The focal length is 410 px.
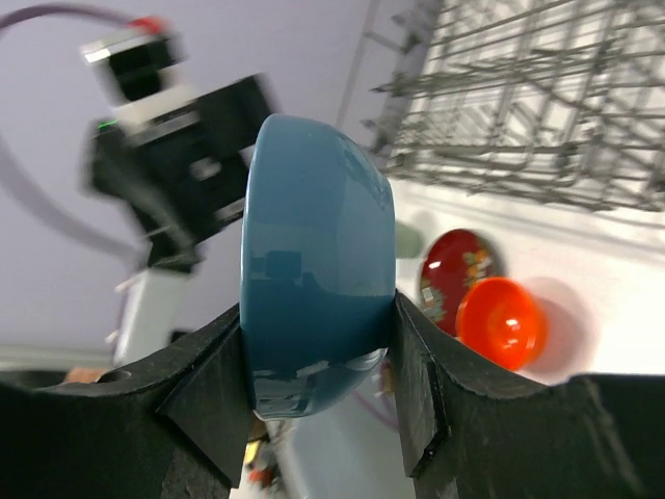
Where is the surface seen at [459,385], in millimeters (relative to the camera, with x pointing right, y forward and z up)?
(19, 64, -22)

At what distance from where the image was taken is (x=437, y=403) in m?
0.06

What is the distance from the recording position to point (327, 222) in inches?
4.36

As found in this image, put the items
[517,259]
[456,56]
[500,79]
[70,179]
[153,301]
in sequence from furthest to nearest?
[456,56]
[70,179]
[500,79]
[517,259]
[153,301]

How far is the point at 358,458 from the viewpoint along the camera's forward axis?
0.75m

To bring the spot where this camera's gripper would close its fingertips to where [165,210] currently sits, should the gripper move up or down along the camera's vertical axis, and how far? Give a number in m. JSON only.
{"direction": "up", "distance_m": 0.043}

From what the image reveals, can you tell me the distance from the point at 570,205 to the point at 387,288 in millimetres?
434

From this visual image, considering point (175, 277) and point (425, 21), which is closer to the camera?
point (175, 277)

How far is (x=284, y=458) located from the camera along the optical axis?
1056 millimetres

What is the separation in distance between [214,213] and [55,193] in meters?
0.48

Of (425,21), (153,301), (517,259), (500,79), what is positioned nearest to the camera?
(153,301)

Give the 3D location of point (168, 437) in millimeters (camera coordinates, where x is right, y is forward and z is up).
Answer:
(-27, 63, -30)

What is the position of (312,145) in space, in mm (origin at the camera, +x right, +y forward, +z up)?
(-8, 119, 30)

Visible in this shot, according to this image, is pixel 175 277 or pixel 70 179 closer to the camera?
pixel 175 277

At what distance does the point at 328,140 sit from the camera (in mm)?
124

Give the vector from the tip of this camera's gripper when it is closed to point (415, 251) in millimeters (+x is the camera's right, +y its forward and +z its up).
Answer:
(134, 558, 12)

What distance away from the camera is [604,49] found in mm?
451

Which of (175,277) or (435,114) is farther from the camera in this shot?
(435,114)

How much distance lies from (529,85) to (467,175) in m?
0.15

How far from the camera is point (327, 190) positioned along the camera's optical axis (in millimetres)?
113

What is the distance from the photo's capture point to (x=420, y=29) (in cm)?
77.3

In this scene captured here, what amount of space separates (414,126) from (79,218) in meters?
0.61

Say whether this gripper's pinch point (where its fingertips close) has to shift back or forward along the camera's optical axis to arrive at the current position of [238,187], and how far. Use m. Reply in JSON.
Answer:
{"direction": "forward", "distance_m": 0.196}

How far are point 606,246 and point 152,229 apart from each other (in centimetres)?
43.8

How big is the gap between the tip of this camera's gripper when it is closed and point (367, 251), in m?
0.04

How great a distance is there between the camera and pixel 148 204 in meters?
0.27

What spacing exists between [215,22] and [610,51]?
23.18 inches
